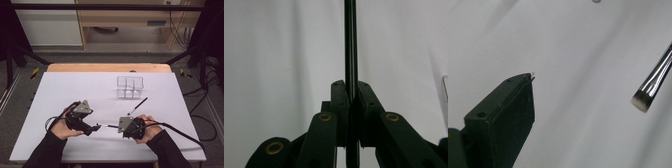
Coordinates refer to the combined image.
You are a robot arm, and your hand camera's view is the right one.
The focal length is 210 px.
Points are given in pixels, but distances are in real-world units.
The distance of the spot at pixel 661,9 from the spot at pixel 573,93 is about 15.1 cm.
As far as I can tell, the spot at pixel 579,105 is 20.8 cm from the camera.
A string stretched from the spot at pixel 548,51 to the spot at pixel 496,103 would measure 16.7 cm.
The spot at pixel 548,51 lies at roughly 23.8 cm from the camera.
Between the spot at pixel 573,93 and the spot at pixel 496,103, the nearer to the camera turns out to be the spot at pixel 496,103.
